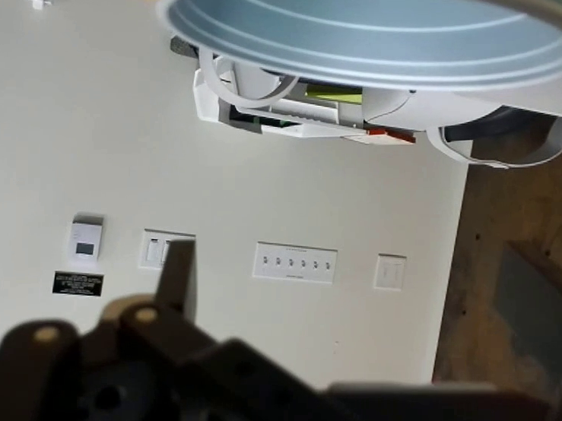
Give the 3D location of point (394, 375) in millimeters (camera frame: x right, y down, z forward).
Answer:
(444, 655, 2271)

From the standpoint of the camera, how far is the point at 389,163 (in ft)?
6.815

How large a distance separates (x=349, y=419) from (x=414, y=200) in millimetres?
2130

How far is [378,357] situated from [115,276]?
106.9cm

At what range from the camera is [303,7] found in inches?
7.39

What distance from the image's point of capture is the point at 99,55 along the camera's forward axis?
5.495ft

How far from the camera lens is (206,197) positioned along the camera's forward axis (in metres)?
1.875

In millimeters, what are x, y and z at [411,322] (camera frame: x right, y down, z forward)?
(510, 442, 2259)

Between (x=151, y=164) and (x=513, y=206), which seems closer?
(x=513, y=206)

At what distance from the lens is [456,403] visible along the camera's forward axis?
0.314 feet

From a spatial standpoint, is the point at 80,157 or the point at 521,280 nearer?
the point at 521,280

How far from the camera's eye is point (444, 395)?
9.7 centimetres

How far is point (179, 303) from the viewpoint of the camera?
0.124 metres

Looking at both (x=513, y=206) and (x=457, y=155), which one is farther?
(x=513, y=206)

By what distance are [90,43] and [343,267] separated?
1169 mm

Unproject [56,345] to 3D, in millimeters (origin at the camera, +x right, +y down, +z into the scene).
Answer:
(-42, 25, 102)

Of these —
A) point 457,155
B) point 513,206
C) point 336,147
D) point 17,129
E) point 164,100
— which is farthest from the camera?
point 336,147

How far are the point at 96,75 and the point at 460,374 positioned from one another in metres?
1.444

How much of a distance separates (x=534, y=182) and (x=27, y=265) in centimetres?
156.1

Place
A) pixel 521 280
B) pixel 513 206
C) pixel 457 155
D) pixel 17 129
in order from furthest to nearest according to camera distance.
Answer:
pixel 17 129 > pixel 513 206 > pixel 457 155 > pixel 521 280

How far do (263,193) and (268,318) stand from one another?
45.8 cm

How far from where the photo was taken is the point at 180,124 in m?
1.803

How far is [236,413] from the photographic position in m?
0.084
